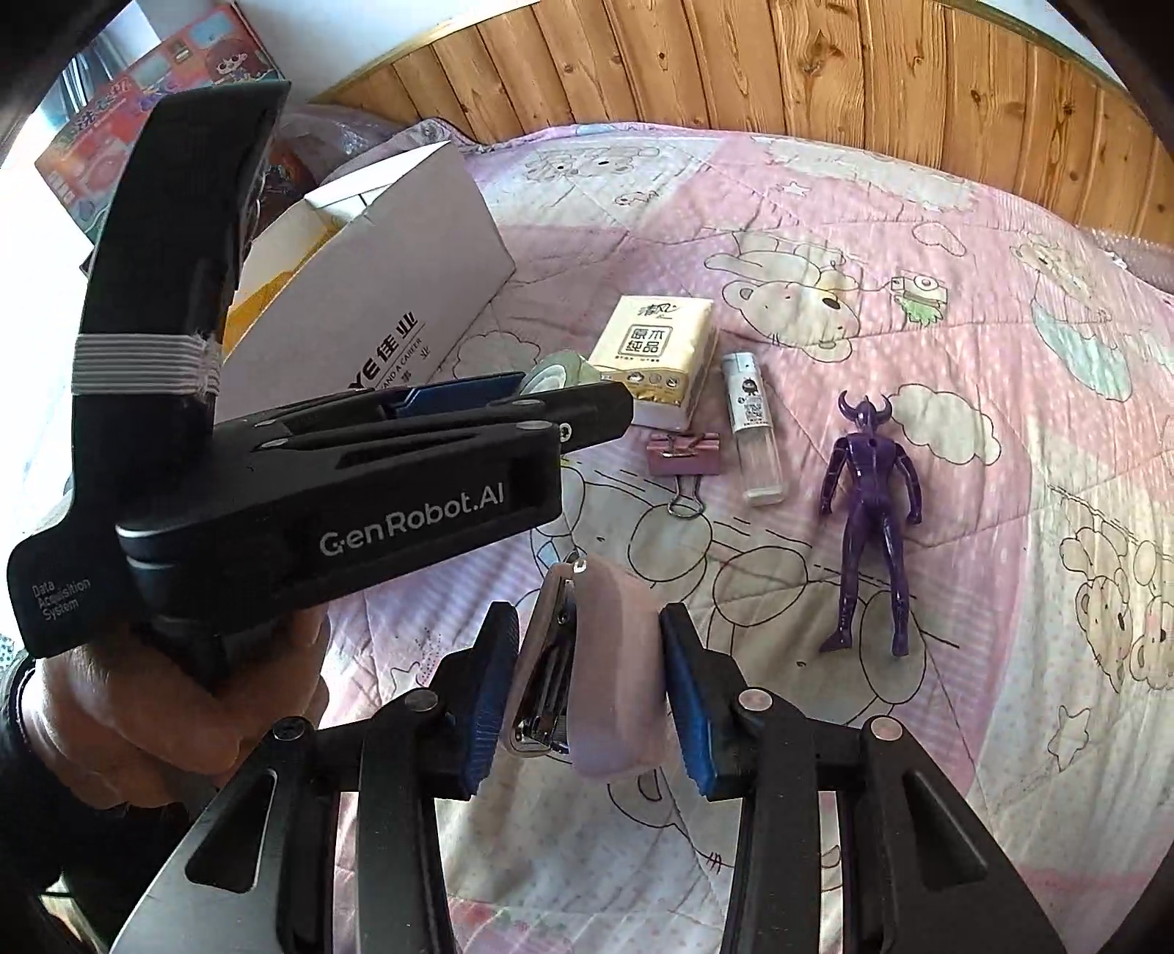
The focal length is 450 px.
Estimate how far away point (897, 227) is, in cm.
23.8
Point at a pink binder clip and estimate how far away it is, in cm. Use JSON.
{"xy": [683, 463], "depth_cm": 19.6}
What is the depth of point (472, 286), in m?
0.285
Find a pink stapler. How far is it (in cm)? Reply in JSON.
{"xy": [595, 661], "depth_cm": 10.5}
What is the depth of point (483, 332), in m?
0.288
